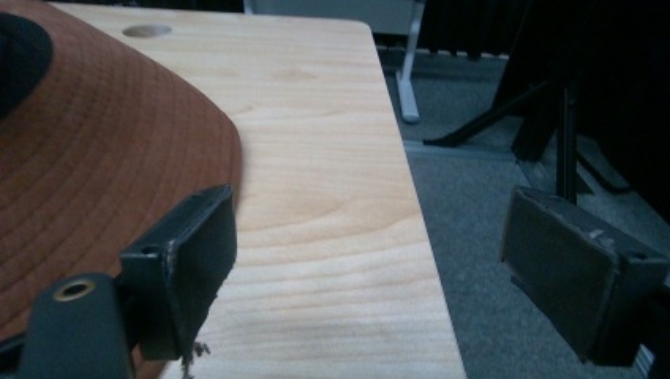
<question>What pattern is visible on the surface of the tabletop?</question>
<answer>Wood grain</answer>
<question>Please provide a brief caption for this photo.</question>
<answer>Gripper near a brown hat on a table</answer>
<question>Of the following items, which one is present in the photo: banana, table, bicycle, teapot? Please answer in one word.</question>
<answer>Table</answer>
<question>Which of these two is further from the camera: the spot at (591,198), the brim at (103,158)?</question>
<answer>The spot at (591,198) sits farther back.</answer>
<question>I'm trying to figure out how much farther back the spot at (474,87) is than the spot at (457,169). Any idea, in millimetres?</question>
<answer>It's 545 millimeters deeper.</answer>
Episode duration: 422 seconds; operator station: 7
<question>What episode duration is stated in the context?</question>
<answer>422 seconds</answer>
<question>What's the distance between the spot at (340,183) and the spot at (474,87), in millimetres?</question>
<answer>Straight line: 1806 millimeters.</answer>
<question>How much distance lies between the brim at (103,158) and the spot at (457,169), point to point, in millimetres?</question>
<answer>My estimate is 1206 millimeters.</answer>
